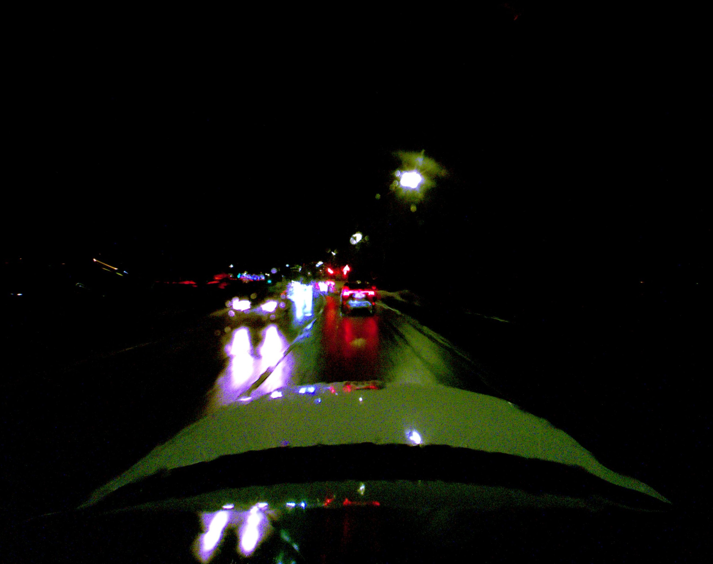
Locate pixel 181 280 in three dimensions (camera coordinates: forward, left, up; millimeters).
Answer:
(18871, 12708, 4)

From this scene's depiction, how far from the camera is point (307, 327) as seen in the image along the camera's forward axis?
909 centimetres

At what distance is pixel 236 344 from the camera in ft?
21.9

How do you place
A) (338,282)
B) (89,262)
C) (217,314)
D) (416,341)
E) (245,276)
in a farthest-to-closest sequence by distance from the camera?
(245,276), (338,282), (89,262), (217,314), (416,341)

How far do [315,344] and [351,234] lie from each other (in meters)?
33.0

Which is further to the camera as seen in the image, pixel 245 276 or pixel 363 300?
pixel 245 276

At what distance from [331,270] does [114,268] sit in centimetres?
2015

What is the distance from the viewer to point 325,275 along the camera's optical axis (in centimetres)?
3971

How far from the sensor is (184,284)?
19265 millimetres

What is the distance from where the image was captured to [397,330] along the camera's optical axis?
8336 millimetres

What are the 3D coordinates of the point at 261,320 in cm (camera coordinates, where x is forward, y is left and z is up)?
(1127, 422, -165)

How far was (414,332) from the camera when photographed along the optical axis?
790 cm

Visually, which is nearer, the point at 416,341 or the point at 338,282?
the point at 416,341

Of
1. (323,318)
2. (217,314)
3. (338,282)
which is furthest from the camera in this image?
(338,282)

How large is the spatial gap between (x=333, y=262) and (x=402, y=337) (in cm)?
5316

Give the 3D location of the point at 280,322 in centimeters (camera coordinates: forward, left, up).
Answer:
(1171, 354, -182)

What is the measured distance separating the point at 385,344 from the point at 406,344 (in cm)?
50

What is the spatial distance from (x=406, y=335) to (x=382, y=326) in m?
1.76

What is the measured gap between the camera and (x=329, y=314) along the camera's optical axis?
12.6m

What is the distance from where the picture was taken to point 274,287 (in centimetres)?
1308

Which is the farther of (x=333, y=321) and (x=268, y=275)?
(x=268, y=275)

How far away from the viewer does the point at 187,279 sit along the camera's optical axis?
19.7 meters

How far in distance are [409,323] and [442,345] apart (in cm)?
298
